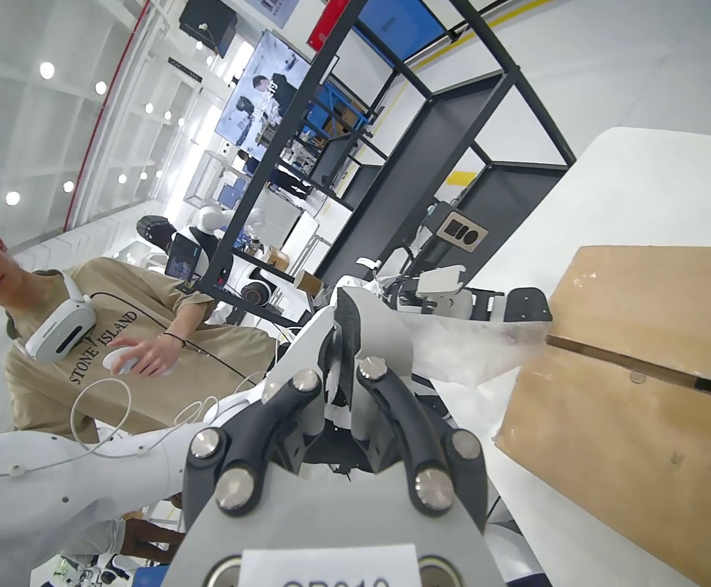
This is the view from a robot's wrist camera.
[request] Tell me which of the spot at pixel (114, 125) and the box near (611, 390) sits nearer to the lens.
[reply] The box near (611, 390) is closest.
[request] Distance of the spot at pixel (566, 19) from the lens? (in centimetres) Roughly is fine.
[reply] 147 cm or so.
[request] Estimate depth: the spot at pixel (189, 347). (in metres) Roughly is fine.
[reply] Somewhere near 0.72 m.
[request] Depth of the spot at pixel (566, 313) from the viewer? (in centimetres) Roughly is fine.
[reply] Roughly 27 cm from the viewpoint.
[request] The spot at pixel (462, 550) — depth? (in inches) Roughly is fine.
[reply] 2 in, roughly.
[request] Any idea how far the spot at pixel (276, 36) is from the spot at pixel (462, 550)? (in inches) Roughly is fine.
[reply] Close to 164 in.
